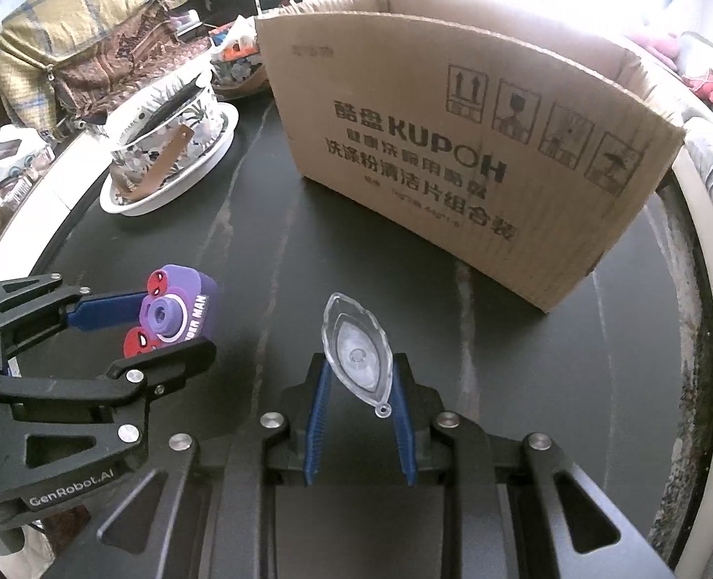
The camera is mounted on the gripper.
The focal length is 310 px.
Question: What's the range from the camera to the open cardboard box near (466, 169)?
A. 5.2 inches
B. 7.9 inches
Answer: A. 5.2 inches

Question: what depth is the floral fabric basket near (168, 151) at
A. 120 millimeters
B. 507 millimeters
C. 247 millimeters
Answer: C. 247 millimeters

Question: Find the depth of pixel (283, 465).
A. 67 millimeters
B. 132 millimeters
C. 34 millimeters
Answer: A. 67 millimeters

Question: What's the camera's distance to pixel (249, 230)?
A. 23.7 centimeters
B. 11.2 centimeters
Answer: A. 23.7 centimeters

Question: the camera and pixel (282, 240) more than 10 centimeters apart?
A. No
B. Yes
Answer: B. Yes

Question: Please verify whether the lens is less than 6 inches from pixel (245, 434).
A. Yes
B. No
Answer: A. Yes

